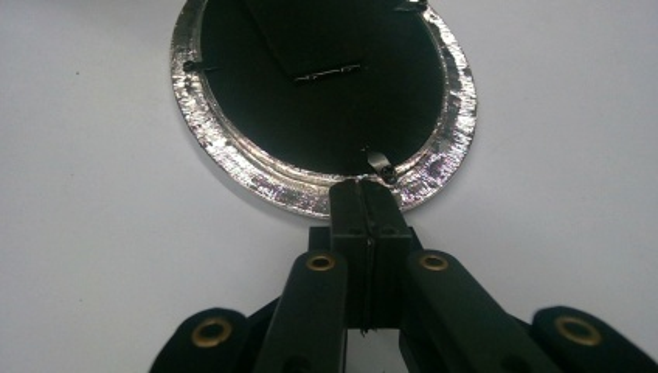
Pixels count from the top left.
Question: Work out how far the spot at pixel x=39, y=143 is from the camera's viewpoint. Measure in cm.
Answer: ~13 centimetres

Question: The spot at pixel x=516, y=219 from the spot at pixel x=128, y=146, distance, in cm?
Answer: ~15 centimetres

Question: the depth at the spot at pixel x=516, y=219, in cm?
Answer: ~12 centimetres

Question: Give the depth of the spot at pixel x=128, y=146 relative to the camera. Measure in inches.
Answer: ~5 inches

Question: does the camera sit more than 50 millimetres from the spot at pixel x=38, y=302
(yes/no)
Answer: yes

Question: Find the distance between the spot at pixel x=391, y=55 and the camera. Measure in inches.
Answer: ~6 inches

